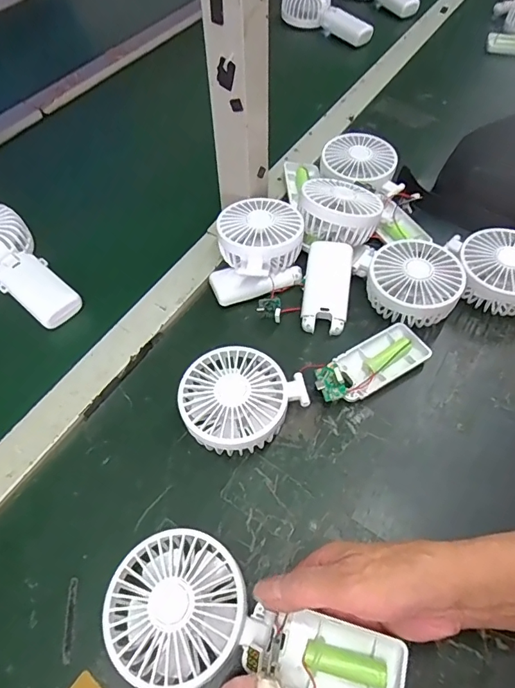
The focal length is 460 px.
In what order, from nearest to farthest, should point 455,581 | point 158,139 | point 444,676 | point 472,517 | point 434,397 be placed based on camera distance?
1. point 455,581
2. point 444,676
3. point 472,517
4. point 434,397
5. point 158,139

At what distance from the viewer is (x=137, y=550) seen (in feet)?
1.005

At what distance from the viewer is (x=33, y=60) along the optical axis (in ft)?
3.619

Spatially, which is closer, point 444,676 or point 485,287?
point 444,676

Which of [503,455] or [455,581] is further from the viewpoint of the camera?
[503,455]

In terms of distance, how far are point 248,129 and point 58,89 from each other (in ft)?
1.371

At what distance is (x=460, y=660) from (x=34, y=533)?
31.3cm

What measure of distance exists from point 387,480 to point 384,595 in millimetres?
124

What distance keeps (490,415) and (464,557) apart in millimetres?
167

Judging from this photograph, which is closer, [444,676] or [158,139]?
[444,676]

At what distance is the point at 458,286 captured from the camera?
42.1 centimetres

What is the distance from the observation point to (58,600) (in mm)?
327

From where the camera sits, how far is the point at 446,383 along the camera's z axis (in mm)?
414

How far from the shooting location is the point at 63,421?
398mm

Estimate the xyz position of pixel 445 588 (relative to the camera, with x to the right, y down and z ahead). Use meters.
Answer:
(0.105, 0.136, 0.255)

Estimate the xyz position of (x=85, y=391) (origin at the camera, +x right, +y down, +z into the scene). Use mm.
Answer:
(-156, 43, 414)

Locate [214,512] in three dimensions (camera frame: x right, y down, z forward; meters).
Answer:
(-0.034, 0.132, 0.357)

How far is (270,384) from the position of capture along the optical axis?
1.222 ft

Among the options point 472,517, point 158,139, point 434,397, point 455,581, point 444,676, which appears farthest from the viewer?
point 158,139

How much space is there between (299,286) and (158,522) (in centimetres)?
25.9

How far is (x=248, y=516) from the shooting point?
1.163 ft

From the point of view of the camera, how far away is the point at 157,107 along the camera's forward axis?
1.784 ft

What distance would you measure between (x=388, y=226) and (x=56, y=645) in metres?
0.475
